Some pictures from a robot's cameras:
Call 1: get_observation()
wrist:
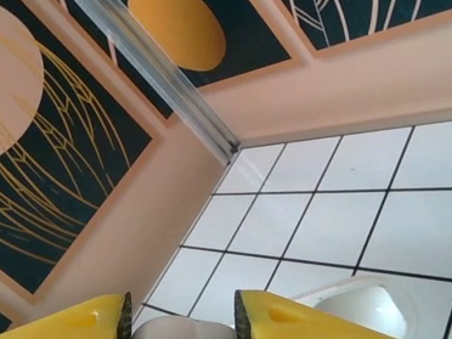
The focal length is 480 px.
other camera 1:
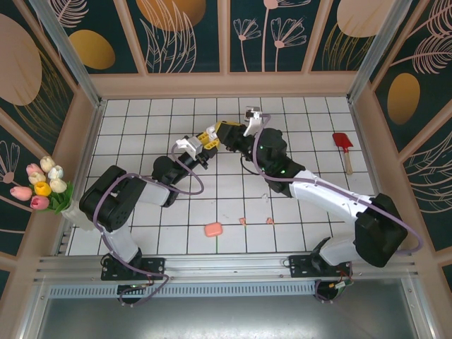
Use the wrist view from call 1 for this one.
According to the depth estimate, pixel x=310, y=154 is 684 mm from the camera.
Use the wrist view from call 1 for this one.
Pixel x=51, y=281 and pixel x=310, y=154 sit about 409 mm from each other.
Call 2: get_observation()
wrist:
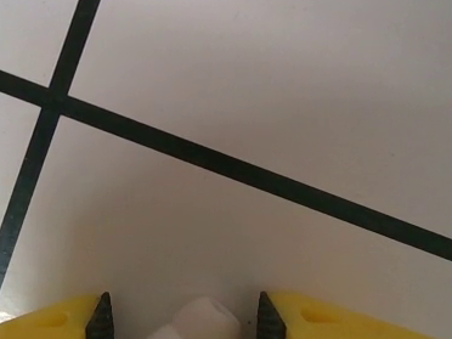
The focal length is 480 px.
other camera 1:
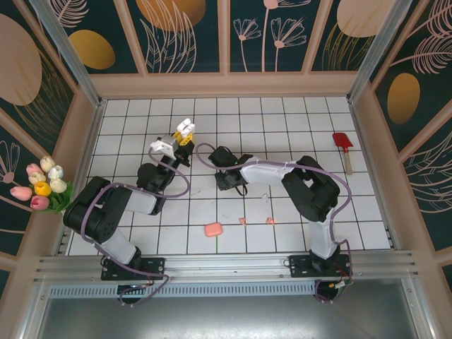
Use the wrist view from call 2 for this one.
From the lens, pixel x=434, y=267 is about 98 mm away.
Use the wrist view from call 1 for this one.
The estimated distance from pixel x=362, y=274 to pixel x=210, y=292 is 201 mm.
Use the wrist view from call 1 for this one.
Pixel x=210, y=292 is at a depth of 610 mm.
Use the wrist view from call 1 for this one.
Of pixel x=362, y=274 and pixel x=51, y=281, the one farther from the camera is pixel x=51, y=281.
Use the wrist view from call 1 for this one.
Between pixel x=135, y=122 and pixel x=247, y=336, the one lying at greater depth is pixel x=135, y=122.
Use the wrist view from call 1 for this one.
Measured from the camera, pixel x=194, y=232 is 726 mm away.
